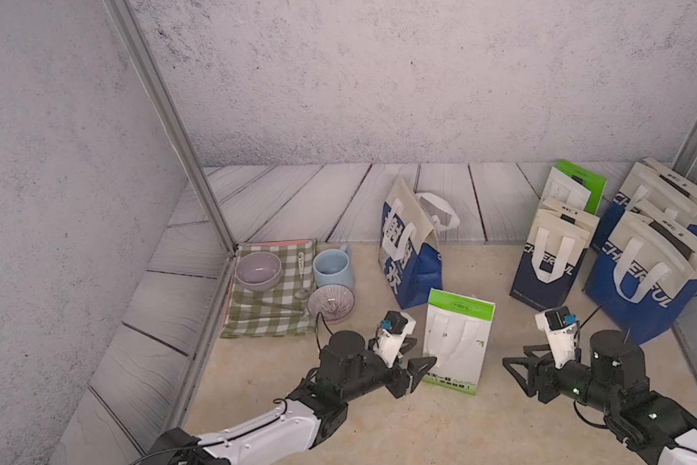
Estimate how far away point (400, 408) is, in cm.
92.6
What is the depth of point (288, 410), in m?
0.604
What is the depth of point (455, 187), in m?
1.134
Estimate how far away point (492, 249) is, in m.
1.239
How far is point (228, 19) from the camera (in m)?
0.835
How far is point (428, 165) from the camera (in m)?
1.088
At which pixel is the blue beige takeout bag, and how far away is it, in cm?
(650, 181), 101.1 cm
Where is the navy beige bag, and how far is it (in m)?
(561, 230), 0.911 m
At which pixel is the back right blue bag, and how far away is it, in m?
(640, 279), 0.946 m
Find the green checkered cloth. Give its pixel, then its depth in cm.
(282, 310), 108.7 cm
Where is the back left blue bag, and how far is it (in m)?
(412, 223), 0.968 m
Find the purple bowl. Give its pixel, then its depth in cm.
(255, 271), 113.4 cm
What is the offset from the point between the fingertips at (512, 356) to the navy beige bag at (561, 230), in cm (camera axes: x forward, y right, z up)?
13.4, 13.5, 24.0
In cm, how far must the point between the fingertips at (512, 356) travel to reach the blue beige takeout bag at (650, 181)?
57.3
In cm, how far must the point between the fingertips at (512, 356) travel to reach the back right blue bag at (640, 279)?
38.6
